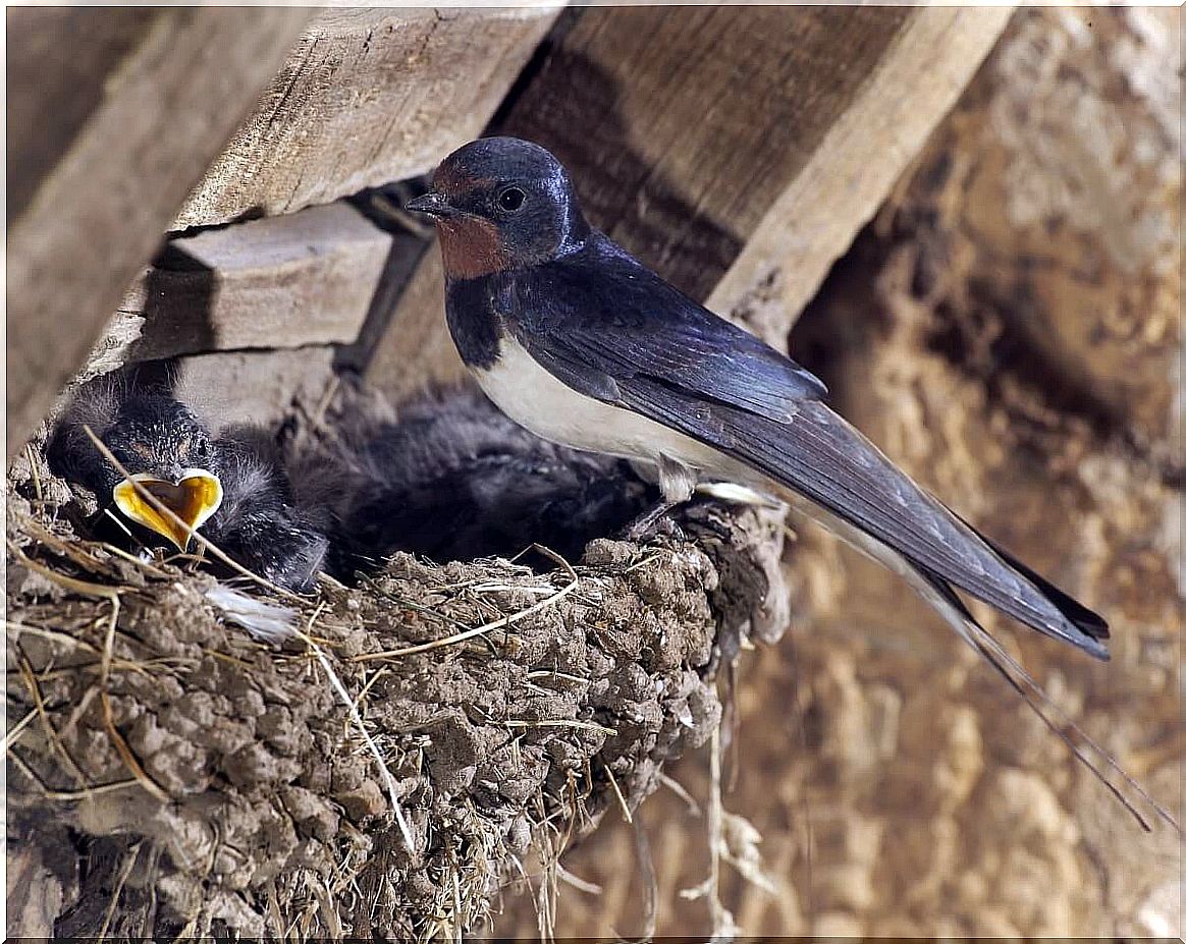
Order the white feather in nest located at (254, 614) and the spot at pixel (622, 485) by distance to the camera: which is closest? Answer: The white feather in nest located at (254, 614)
What's nearer the camera in this picture, the spot at pixel (273, 712) or the spot at pixel (476, 124)? Answer: The spot at pixel (273, 712)
Compute the depth of the mud nest located at (352, 726) in camera coordinates. Answer: 35.2 centimeters
Next, the distance between the mud nest located at (352, 726) and the white feather in nest located at (254, 614). Answer: 2.8 centimeters
Please tell me the depth of the spot at pixel (841, 111) as seen from the camera. Answer: 47.4 centimeters
Any idea how far the spot at pixel (622, 485) is from the spot at pixel (273, 712)? Answer: 16.7 centimeters
